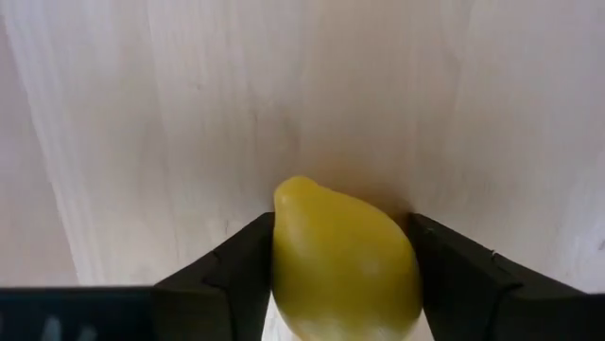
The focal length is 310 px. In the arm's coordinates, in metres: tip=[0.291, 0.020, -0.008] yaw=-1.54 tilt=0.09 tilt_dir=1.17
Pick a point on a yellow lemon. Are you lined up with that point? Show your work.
Yellow lemon: pixel (345, 260)
Where the gripper would land: (333, 226)
Offset right in the picture ~ 0.002 m
Offset up in the picture ~ 0.006 m (measured in the arm's xy plane; from this camera angle, the point appears below the landing spot)
Picture right, in the arm's axes = (cos(yaw), sin(yaw)) = (cos(-1.54), sin(-1.54)) = (0.031, -1.000)
Picture up, in the arm's axes = (-sin(yaw), cos(yaw)) = (1.000, 0.031)
Move = offset right * picture right + offset up * picture up = 0.002 * (0.031, -1.000) + 0.006 * (1.000, 0.031) = (0.006, -0.002) m
Target = tip + move = (0.291, 0.020) + (0.006, -0.002) = (0.297, 0.018) m
Distance to move = sqrt(0.006**2 + (-0.002)**2) = 0.006 m
Lined up (within 0.02 m)? 0.006 < 0.02, so yes
